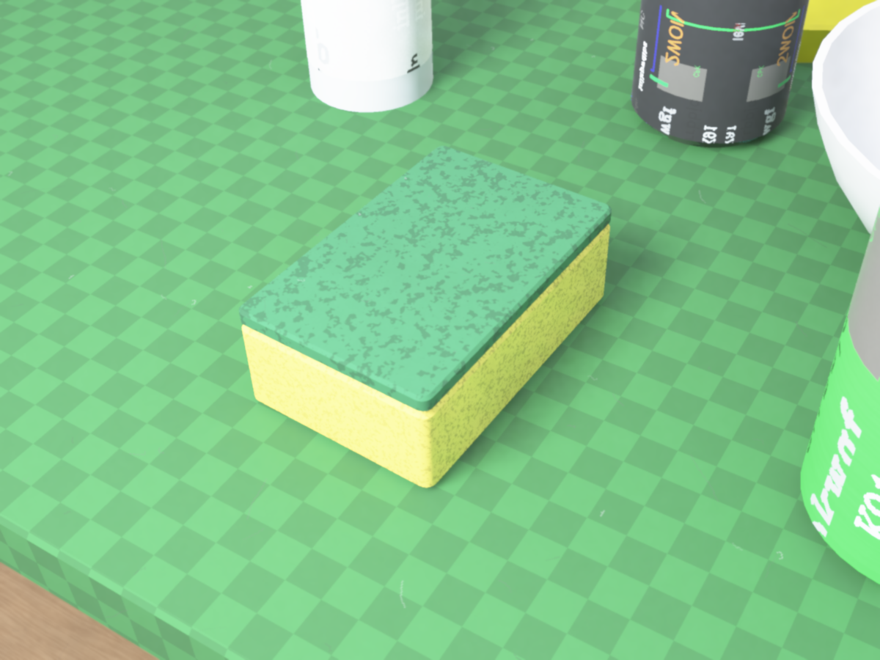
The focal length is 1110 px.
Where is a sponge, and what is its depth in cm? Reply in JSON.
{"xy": [427, 310], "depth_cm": 32.6}
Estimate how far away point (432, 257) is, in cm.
34.4
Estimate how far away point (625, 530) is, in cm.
31.3
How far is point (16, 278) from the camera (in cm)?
40.3
